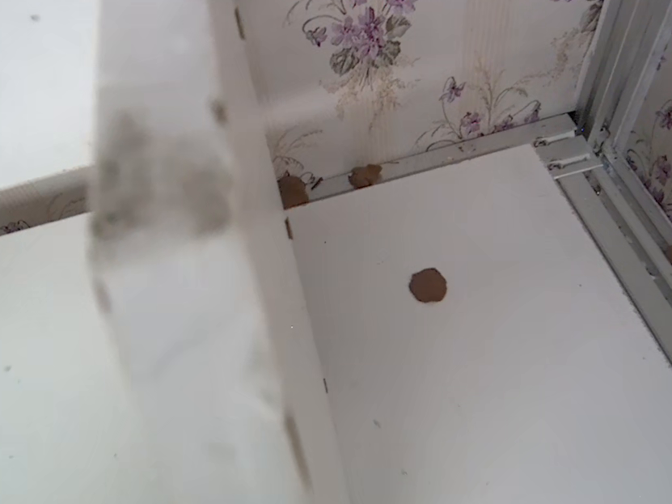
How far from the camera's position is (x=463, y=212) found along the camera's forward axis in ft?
1.64

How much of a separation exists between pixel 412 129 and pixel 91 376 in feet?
1.50

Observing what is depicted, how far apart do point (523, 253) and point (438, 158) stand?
0.14 m

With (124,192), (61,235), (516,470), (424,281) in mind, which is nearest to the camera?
(124,192)

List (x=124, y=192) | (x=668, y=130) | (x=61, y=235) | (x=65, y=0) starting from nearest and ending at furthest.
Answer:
(x=124, y=192), (x=65, y=0), (x=61, y=235), (x=668, y=130)

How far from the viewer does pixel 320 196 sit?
0.56 m

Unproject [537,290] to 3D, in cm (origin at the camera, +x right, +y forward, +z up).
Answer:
(15.3, 45.1, -2.9)

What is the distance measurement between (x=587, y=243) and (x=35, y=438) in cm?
43.9

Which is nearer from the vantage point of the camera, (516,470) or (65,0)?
(65,0)

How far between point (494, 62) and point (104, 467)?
49.0cm

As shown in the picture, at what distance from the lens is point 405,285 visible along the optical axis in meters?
0.46

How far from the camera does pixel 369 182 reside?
1.821 feet

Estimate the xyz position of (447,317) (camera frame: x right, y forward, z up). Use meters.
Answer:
(0.084, 0.443, -0.049)

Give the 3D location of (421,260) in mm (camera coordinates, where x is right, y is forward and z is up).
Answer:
(69, 476, -8)

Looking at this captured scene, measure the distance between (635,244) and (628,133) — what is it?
0.13 meters

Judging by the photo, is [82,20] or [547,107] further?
[547,107]

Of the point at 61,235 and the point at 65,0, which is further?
the point at 61,235

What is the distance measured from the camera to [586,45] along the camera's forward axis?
542mm

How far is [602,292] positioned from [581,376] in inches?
2.82

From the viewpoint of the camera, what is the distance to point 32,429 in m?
0.14

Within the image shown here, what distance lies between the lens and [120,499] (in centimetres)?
13.3

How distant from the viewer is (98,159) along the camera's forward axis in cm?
4.7

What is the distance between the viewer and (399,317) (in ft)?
1.46
